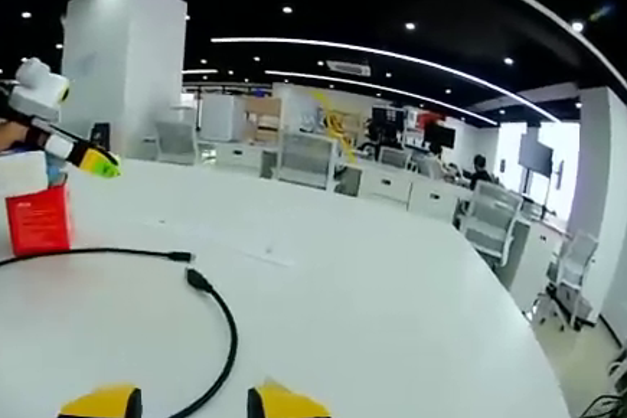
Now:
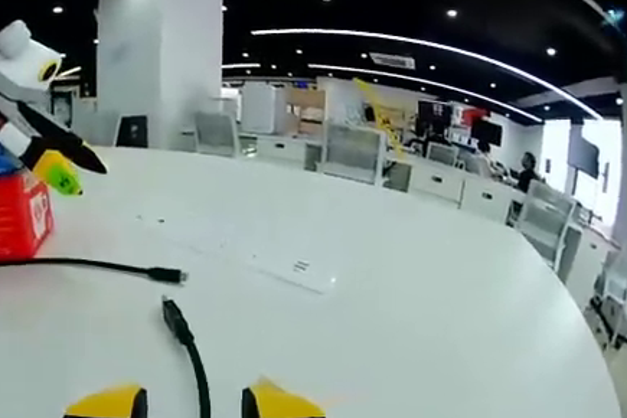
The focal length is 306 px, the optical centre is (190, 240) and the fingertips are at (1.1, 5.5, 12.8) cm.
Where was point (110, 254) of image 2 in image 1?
[131, 243]
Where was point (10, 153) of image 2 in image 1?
[58, 158]
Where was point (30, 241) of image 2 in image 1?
[69, 235]
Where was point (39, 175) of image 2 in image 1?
[85, 168]
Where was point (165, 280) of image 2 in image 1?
[181, 260]
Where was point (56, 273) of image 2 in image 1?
[94, 260]
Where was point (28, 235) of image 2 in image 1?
[67, 230]
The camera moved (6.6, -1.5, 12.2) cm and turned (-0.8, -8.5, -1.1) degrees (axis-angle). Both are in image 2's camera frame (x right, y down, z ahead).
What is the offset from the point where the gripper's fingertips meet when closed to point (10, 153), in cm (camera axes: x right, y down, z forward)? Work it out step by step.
Match in image 1: (58, 158)
Lens distortion: too large to triangulate
Depth ≈ 25.2 cm
Right of the camera ≈ -17.5 cm
Down from the camera ≈ -8.5 cm
Offset = (right, down, depth) − fingertips = (-17.5, -8.5, 25.2) − (1.1, 5.5, 12.8) = (-18.6, -14.0, 12.4) cm
If I closed now, would that point be between the fingertips? no
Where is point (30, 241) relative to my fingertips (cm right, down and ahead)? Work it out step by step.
Match in image 1: (69, 235)
Lens distortion: too large to triangulate
Depth ≈ 30.1 cm
Right of the camera ≈ -17.4 cm
Down from the camera ≈ 0.1 cm
Offset = (right, down, depth) − fingertips = (-17.4, 0.1, 30.1) − (1.1, 5.5, 12.8) = (-18.5, -5.4, 17.3) cm
If I closed now, would that point be between the fingertips? no
